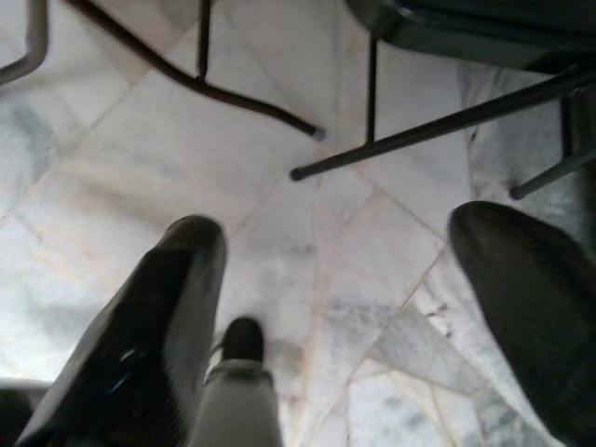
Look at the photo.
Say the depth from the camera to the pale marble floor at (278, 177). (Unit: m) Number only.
0.681
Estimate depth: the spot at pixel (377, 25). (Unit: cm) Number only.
32.1
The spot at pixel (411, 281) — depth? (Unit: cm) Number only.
68.0
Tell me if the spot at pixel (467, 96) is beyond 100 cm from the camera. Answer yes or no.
no
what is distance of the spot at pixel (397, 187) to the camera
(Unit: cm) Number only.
70.2
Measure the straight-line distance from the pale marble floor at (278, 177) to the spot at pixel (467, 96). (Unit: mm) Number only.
418
